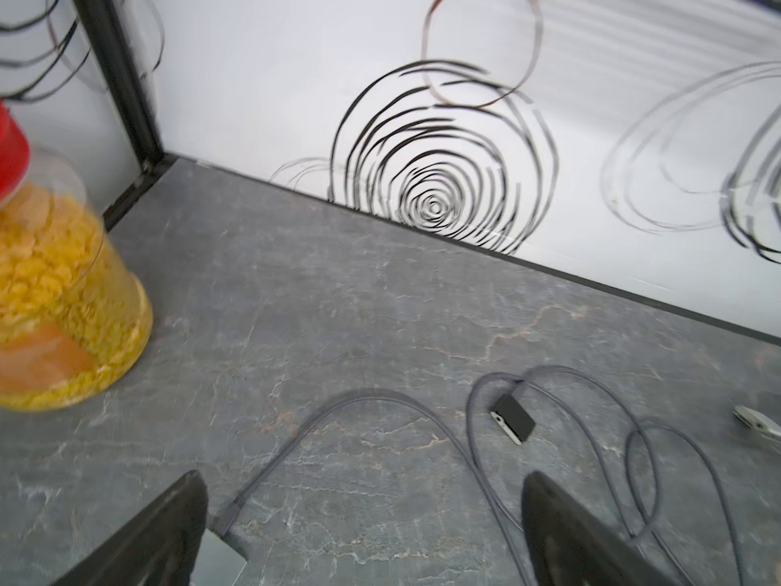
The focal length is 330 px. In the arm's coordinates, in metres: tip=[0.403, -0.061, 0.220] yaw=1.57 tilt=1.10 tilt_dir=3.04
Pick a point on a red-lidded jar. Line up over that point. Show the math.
Red-lidded jar: at (25, 306)
Spot straight below the gripper: (314, 525)
Error right in the picture ≈ -0.197 m
Error up in the picture ≈ 0.101 m
Picture right, in the arm's axes = (cos(yaw), sin(yaw)) = (cos(1.57), sin(1.57)) = (0.001, 1.000)
Picture up, in the arm's axes = (-sin(yaw), cos(yaw)) = (-1.000, 0.001)
Move = error right × picture right + error up × picture up = -0.197 × (0.001, 1.000) + 0.101 × (-1.000, 0.001) = (-0.101, -0.197) m
Target = tip + move = (0.403, -0.061) + (-0.101, -0.197) = (0.302, -0.258) m
Distance to move = √((-0.101)² + (-0.197)²) = 0.221 m
Lined up before the move (within 0.02 m)? 0.221 ≥ 0.02, so no
